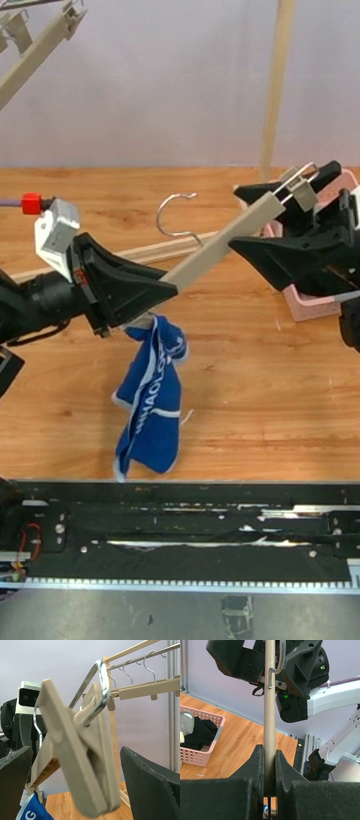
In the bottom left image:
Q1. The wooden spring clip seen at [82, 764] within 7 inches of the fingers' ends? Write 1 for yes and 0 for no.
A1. 1

